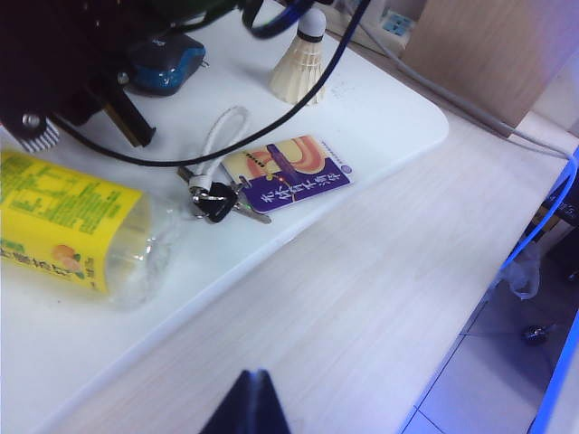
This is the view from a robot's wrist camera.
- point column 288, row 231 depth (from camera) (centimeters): 32.2
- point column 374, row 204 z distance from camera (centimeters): 44.4
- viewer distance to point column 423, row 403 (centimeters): 108.6
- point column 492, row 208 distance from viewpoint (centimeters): 48.9
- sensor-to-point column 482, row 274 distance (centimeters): 41.8
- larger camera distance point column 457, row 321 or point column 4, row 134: point column 457, row 321
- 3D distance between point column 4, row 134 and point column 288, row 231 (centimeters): 22.9
